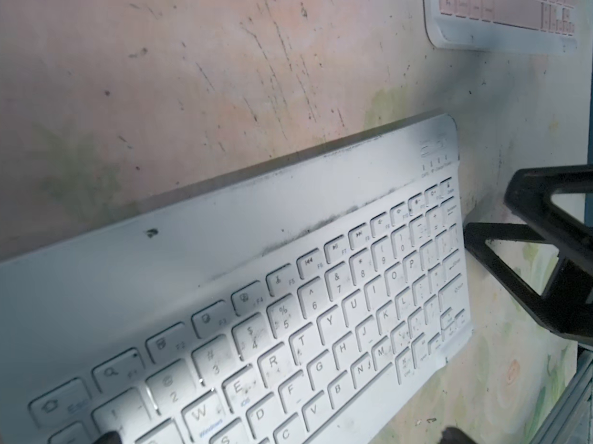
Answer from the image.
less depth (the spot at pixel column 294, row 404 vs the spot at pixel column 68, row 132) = spot at pixel column 68, row 132
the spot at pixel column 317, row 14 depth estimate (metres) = 0.143
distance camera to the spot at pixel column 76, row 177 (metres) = 0.092
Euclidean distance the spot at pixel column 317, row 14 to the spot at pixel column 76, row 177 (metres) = 0.113
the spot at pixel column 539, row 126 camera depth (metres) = 0.304
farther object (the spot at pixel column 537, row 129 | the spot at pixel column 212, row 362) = spot at pixel column 537, row 129
